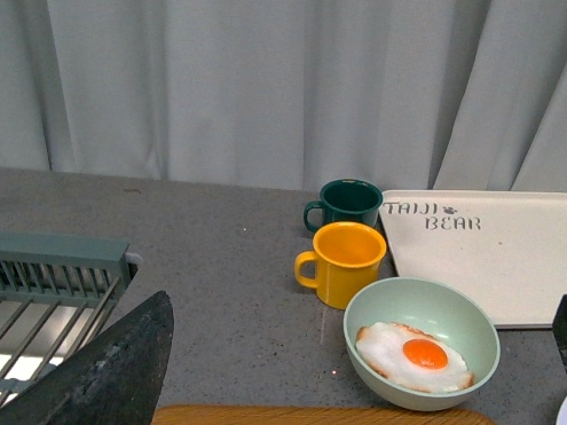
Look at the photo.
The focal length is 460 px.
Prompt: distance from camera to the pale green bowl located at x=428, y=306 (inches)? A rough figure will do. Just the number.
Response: 17

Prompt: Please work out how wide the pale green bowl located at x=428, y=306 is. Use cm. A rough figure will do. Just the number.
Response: 13

